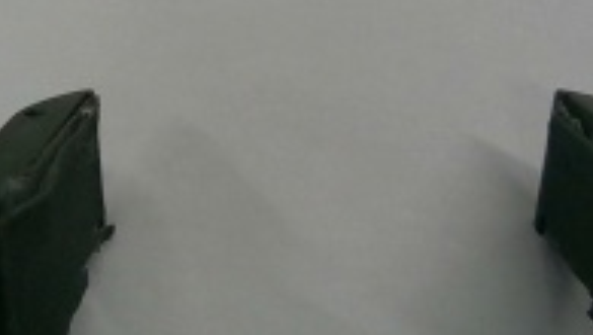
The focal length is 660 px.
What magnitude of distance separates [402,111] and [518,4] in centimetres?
3.4

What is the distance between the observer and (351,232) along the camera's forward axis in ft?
0.349

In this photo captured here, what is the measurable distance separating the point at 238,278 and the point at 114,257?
2.0 centimetres

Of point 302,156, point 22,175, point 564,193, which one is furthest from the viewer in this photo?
point 302,156

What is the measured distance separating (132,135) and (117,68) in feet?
0.046

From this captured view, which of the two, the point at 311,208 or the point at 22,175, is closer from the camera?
the point at 22,175

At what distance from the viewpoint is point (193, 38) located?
4.72 inches

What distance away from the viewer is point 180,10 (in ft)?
0.401

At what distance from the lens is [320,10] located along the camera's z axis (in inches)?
4.86

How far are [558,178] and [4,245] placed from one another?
6.8 centimetres

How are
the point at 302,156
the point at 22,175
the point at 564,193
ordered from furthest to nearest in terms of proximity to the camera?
the point at 302,156
the point at 564,193
the point at 22,175

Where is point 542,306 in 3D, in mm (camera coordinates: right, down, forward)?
(37, 21, 104)

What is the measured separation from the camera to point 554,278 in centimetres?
10.6

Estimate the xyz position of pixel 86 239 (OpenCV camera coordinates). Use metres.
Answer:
(-0.028, 0.009, 0.088)

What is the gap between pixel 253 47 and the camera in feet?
0.392

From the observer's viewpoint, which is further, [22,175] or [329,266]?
[329,266]

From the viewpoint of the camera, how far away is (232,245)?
0.105 meters

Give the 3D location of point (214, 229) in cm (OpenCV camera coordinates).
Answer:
(-1.3, 1.0, 10.5)

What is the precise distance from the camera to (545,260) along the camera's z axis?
0.107 metres

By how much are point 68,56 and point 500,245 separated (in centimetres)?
8.1

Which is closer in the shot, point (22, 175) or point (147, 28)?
point (22, 175)

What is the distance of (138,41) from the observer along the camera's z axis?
0.119 metres
